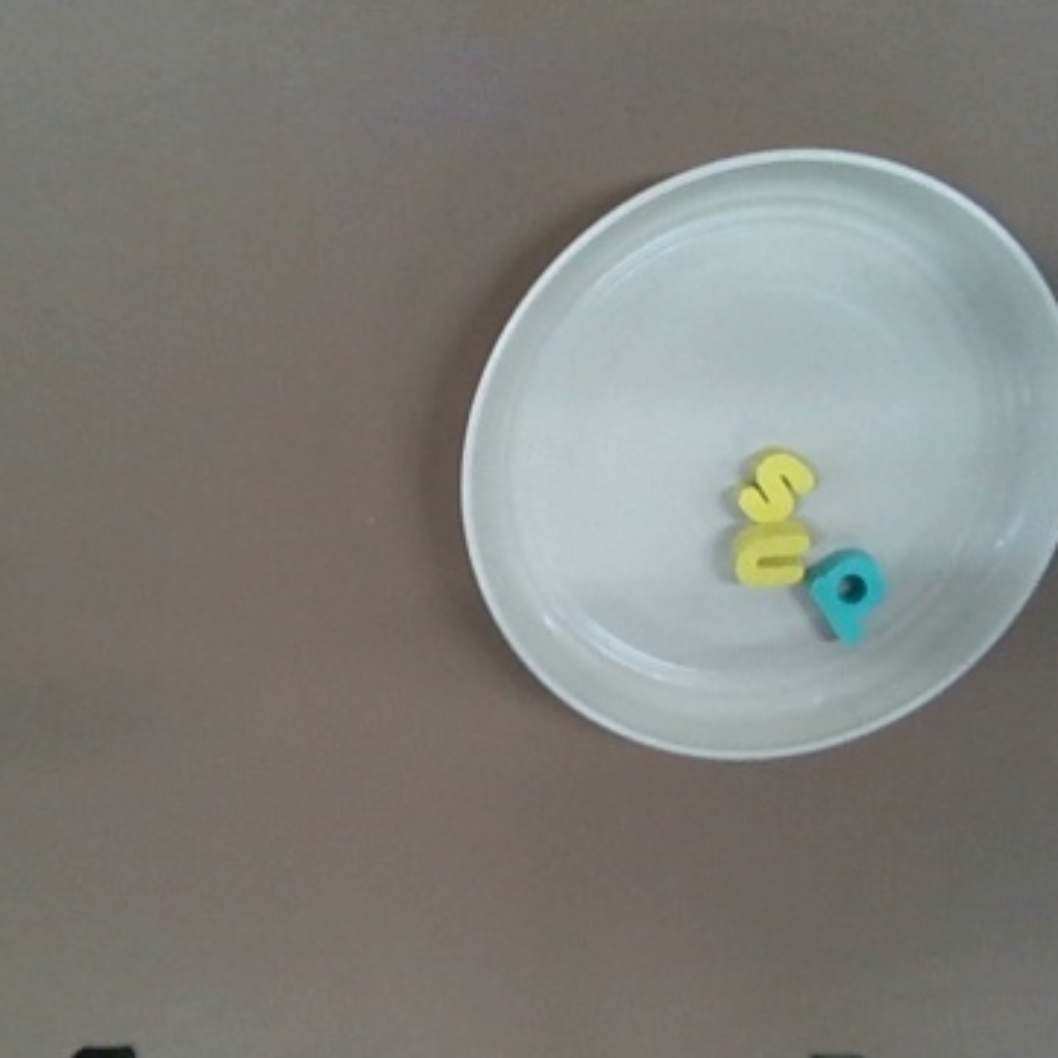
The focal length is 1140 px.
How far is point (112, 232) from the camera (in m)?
0.333
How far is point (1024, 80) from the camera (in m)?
0.332
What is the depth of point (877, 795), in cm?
44.2
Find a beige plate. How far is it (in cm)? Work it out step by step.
Location: (640, 312)
Edges: (542, 683), (998, 227)
Span in pixels = √((998 - 542)² + (683 - 227)²) = 645 px
Physical span ≈ 19.9 cm
Depth = focal length × physical span / span in pixels = 1140 × 19.9 / 645 = 35.2 cm
